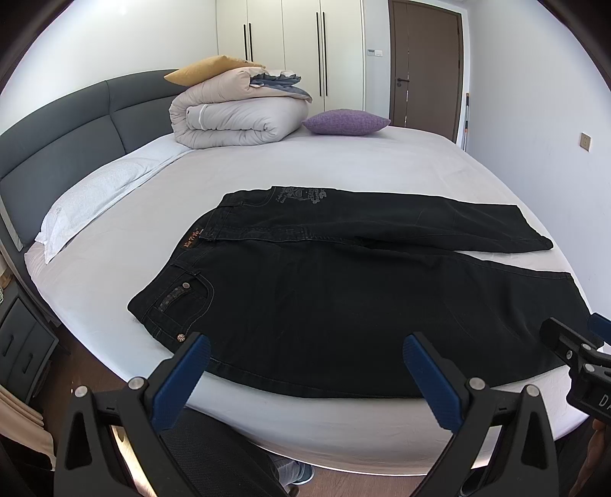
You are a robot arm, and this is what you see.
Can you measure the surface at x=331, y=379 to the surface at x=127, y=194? Approx. 101.9 cm
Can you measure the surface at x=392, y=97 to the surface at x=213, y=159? Approx. 294.5 cm
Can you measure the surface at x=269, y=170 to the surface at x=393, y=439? Approx. 71.0 cm
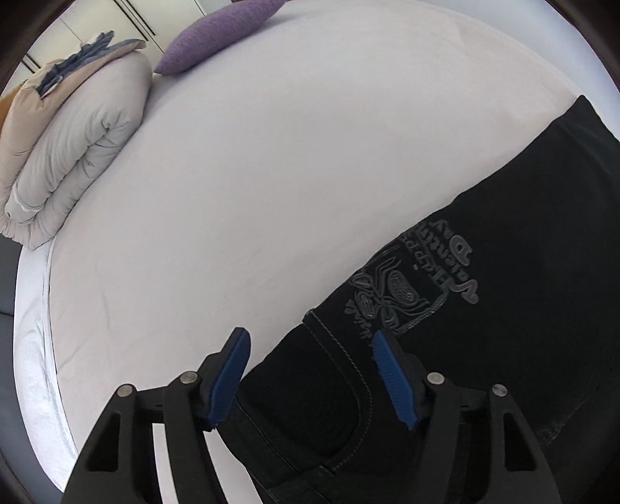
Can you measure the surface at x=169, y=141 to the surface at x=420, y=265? Approx. 44.0 cm
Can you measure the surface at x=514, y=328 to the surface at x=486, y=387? Approx. 4.4 cm
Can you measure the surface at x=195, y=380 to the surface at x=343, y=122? Approx. 27.4 cm
